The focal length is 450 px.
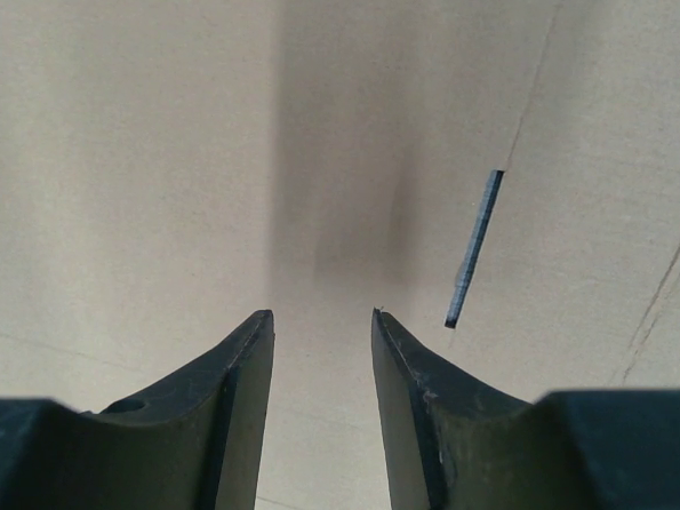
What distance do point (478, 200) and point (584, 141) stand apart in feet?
0.118

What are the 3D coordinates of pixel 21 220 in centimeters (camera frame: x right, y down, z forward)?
(-13.6, -1.5, 18.6)

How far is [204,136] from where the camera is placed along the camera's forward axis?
0.525ft

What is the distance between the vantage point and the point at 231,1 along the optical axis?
5.60 inches

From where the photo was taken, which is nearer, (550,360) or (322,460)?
(550,360)

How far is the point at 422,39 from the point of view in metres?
0.138

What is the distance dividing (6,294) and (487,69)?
224 millimetres

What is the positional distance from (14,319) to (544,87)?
0.243 meters

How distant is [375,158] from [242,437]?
3.88 inches

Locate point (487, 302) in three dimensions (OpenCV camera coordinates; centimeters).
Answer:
(5.4, 1.8, 16.6)

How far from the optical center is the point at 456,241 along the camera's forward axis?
16.0 centimetres

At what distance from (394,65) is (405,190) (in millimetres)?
40

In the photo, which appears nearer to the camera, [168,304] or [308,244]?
[308,244]

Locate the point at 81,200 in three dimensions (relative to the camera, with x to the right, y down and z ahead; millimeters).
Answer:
(-105, -22, 177)

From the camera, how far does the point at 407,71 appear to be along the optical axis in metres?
0.142

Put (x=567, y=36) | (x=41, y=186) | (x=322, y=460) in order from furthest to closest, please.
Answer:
1. (x=322, y=460)
2. (x=41, y=186)
3. (x=567, y=36)

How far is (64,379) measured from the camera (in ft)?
0.712

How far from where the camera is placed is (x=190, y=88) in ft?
0.506

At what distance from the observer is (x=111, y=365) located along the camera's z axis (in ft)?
0.684

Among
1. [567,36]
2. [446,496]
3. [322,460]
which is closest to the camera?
[446,496]

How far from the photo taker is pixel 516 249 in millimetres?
158

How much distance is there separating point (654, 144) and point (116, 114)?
180mm

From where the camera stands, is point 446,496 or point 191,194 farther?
point 191,194
